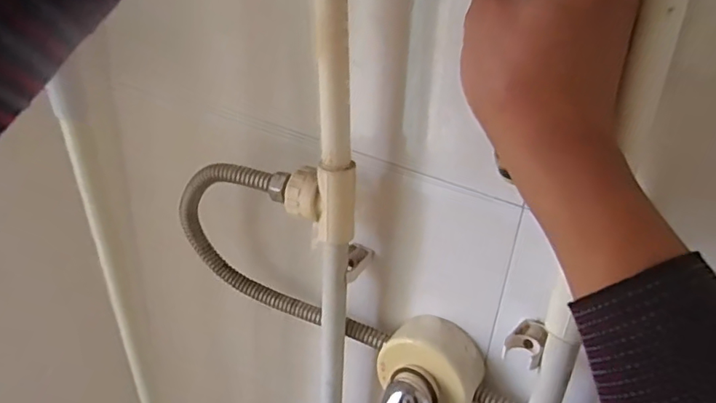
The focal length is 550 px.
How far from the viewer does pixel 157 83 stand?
499 millimetres

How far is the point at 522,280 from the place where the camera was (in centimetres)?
38.8

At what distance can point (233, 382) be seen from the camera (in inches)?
28.33

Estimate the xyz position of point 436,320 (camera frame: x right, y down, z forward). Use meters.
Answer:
(0.063, 0.095, 0.437)

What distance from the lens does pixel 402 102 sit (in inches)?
15.58

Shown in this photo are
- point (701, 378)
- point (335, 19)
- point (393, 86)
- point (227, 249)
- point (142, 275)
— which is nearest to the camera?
point (701, 378)

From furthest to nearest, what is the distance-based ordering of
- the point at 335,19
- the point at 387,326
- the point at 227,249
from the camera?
the point at 227,249
the point at 387,326
the point at 335,19

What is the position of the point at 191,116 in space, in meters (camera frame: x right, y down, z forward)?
(-0.157, -0.080, 0.516)

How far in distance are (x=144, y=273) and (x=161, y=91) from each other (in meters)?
0.28

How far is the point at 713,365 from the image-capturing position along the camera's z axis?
207 millimetres

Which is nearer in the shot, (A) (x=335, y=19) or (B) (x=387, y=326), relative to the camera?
(A) (x=335, y=19)

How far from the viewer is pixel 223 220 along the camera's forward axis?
544 mm

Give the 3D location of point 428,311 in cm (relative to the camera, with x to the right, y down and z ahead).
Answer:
(5.8, 9.0, 44.9)

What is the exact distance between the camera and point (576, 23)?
23.1 centimetres

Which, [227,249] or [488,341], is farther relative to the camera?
[227,249]

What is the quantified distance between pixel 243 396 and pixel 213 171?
39.1 cm

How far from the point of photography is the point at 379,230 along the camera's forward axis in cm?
45.2

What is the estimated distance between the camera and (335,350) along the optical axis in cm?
46.5

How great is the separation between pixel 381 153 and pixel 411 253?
3.35 inches

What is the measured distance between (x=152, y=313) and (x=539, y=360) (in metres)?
0.53

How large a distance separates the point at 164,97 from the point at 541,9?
0.38 m

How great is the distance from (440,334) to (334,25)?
24.2 cm

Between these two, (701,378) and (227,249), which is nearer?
(701,378)
